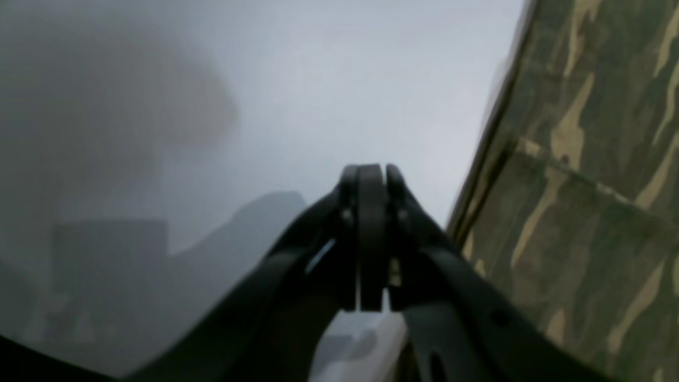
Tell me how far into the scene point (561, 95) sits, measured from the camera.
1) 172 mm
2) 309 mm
1
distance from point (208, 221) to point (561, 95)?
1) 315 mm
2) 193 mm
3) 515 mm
2
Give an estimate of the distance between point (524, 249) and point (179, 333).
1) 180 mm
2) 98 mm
1
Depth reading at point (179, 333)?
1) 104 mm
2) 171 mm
2
